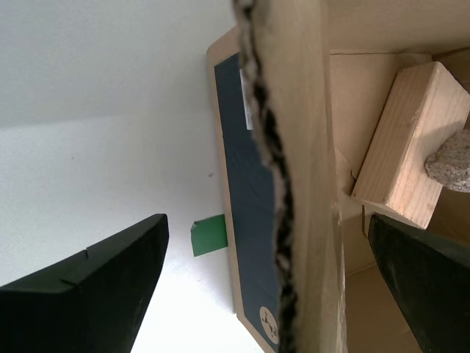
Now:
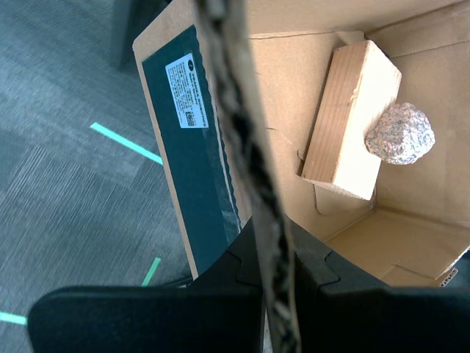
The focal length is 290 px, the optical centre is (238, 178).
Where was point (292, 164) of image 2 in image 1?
[344, 182]
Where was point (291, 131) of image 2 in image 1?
[346, 147]
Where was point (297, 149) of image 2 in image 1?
[351, 168]
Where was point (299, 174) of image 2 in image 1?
[350, 193]
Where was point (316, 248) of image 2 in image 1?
on the gripper
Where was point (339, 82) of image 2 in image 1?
[401, 103]
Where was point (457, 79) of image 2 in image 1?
out of view
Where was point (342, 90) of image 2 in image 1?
[404, 110]
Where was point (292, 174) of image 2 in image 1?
[343, 193]
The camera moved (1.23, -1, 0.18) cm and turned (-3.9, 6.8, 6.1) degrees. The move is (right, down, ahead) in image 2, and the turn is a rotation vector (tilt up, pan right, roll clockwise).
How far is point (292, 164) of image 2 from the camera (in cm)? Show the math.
Match in image 1: (344, 182)
Lens distortion: small
Corrected for the turn = (344, 182) rotated by (3.9, -6.8, -6.1) degrees = (306, 153)
Shift in x = 306 - 292 = 14 px
Pixels from centre = 306 - 238 = 68 px
Depth = (focal length * move right - pixels from centre * move ahead) / shift = (290 * 1.23 - 68 * 0.18) / 14 = (356.7 - 12.24) / 14 = 344.46 / 14 = 24.6 cm
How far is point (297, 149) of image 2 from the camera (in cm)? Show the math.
Match in image 1: (351, 168)
Lens distortion: small
Corrected for the turn = (351, 168) rotated by (3.9, -6.8, -6.1) degrees = (311, 139)
Shift in x = 311 - 297 = 14 px
Pixels from centre = 311 - 238 = 73 px
Depth = (focal length * move right - pixels from centre * move ahead) / shift = (290 * 1.23 - 73 * 0.18) / 14 = (356.7 - 13.14) / 14 = 343.56 / 14 = 24.5 cm
